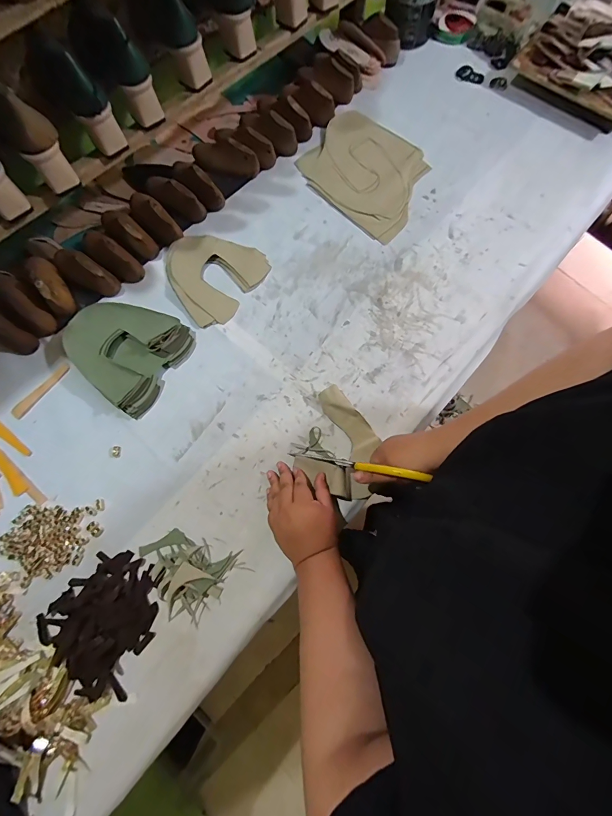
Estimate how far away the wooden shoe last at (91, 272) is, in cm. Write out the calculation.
Endpoints: (56, 252), (117, 295)
Physical span ≈ 13.0 cm
Span in pixels = √((117 − 56)² + (295 − 252)²) = 75 px
Focal length ≈ 360 px
Distance from the camera = focal length × physical span ÷ span in pixels = 360 × 13.0 ÷ 75 = 62.4 cm
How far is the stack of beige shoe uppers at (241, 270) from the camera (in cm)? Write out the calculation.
Endpoints: (165, 269), (270, 269)
Physical span ≈ 19.0 cm
Span in pixels = 270 − 165 = 105 px
Distance from the camera = focal length × physical span ÷ span in pixels = 360 × 19.0 ÷ 105 = 65.1 cm
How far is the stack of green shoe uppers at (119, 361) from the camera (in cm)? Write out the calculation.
Endpoints: (67, 324), (160, 393)
Physical span ≈ 19.2 cm
Span in pixels = √((160 − 67)² + (393 − 324)²) = 116 px
Distance from the camera = focal length × physical span ÷ span in pixels = 360 × 19.2 ÷ 116 = 59.6 cm
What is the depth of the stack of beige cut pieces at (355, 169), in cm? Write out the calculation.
Endpoints: (309, 151), (402, 229)
Physical span ≈ 24.4 cm
Span in pixels = √((402 − 309)² + (229 − 151)²) = 121 px
Distance from the camera = focal length × physical span ÷ span in pixels = 360 × 24.4 ÷ 121 = 72.6 cm
